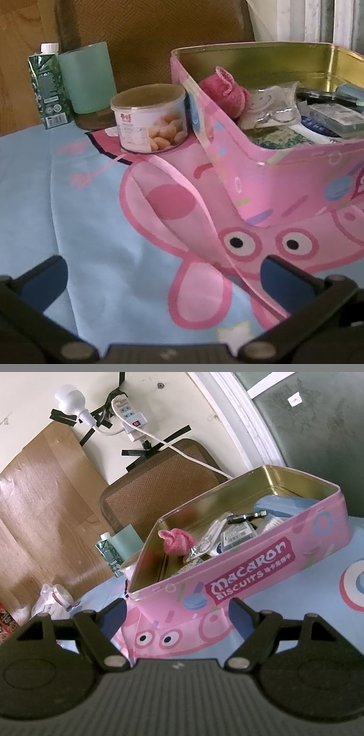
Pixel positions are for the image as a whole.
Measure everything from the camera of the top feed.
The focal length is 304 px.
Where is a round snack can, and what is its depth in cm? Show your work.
Location: (150, 119)
Endpoints: (116, 125), (185, 111)
Size in the image = √((185 - 116)² + (125 - 111)²) = 70 px
Actual size ≈ 7.5 cm
Distance = focal length × actual size / size in the image = 304 × 7.5 / 70 = 32.6 cm
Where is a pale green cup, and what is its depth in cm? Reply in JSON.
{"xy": [88, 78], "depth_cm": 42.7}
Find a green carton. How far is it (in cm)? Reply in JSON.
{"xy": [49, 88], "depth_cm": 42.1}
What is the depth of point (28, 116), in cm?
49.4
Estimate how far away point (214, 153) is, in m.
0.270
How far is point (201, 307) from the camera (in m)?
0.174
